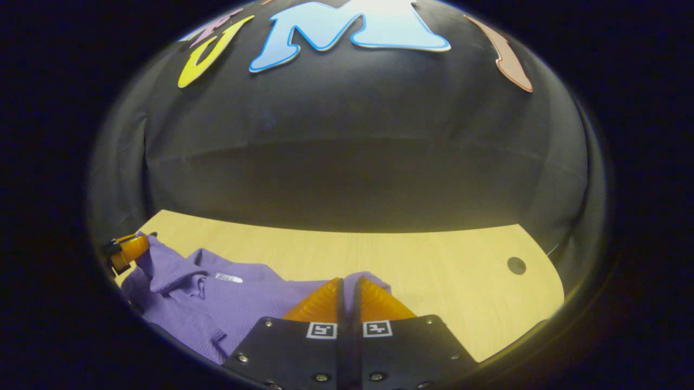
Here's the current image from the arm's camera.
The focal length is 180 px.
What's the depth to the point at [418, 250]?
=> 10.3 inches
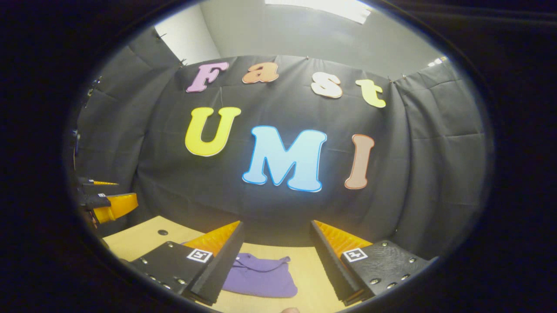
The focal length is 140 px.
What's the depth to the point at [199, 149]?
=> 24.2 inches
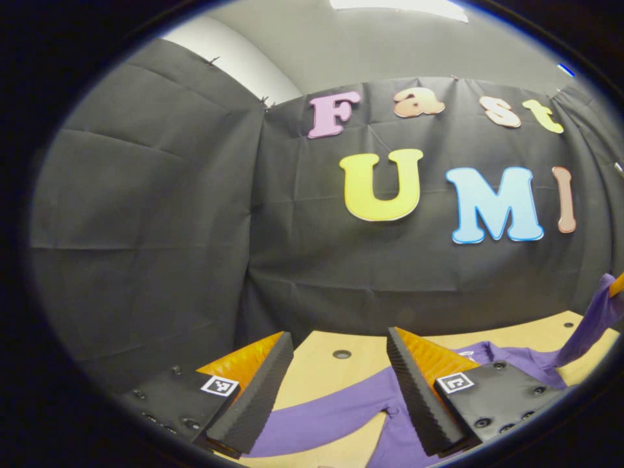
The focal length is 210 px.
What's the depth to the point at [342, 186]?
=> 34.9 inches
